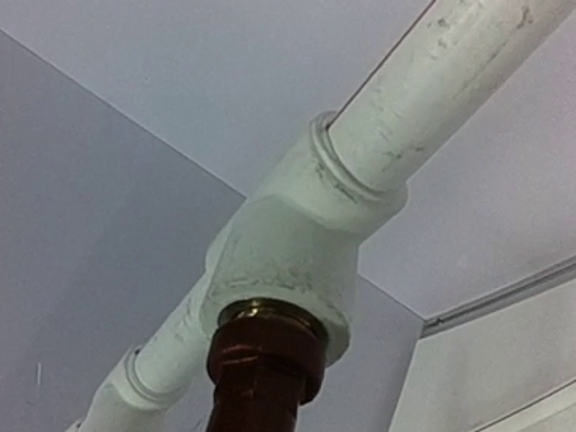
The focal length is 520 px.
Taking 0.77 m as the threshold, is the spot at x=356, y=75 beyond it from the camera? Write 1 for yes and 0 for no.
0
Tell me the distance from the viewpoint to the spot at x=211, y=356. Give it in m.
approximately 0.122 m
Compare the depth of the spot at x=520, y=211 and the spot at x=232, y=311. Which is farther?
the spot at x=520, y=211
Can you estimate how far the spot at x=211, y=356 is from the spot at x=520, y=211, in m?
approximately 0.563 m
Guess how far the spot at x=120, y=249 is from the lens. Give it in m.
approximately 0.667 m
